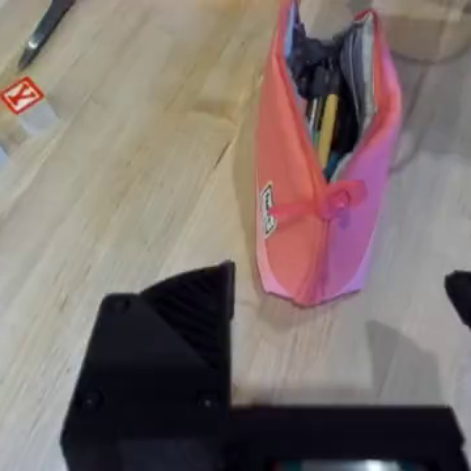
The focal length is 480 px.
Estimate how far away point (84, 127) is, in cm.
42.2
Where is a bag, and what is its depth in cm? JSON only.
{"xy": [318, 209], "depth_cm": 28.2}
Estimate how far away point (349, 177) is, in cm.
30.0
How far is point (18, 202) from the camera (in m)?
0.40
